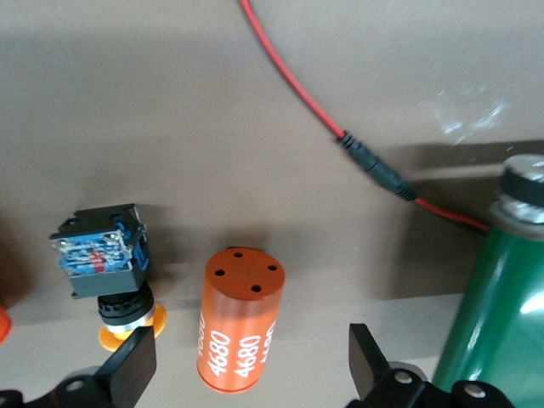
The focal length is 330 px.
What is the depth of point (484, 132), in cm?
18.2
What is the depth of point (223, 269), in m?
0.18
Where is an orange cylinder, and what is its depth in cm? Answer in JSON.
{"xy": [241, 331], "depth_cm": 17.9}
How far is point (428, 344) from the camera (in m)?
0.27
